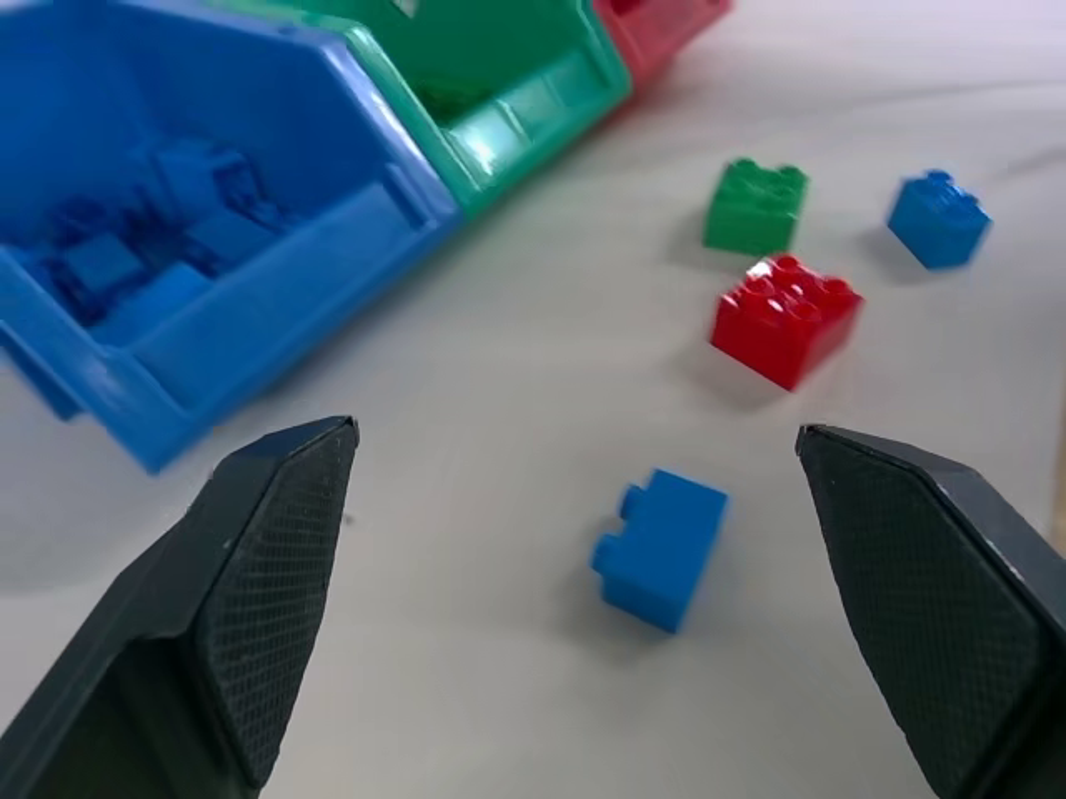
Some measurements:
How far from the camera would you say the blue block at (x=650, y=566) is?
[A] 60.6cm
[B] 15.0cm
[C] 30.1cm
B
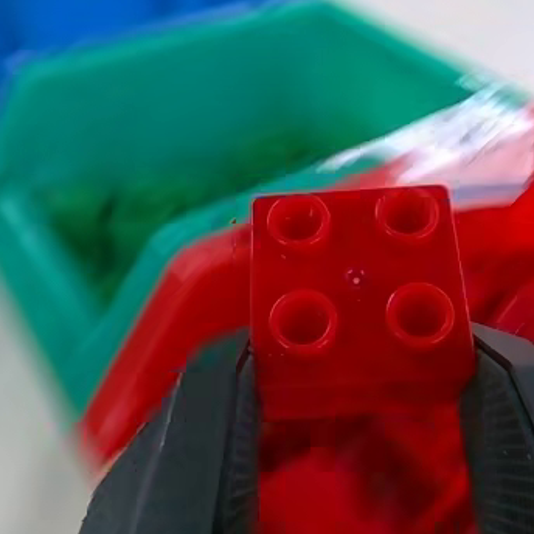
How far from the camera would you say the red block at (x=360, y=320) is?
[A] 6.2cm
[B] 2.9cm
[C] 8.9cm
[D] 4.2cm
C
